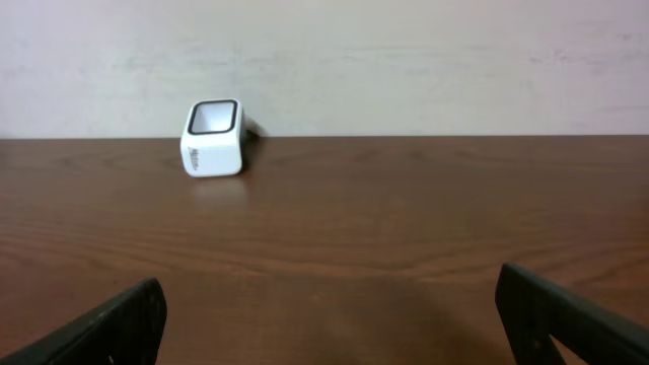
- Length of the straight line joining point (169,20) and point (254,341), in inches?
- 20.4 in.
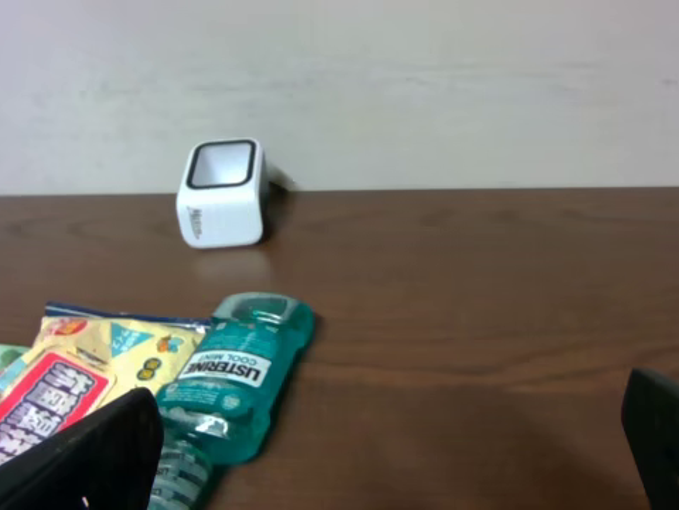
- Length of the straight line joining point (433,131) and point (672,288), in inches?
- 12.2 in.
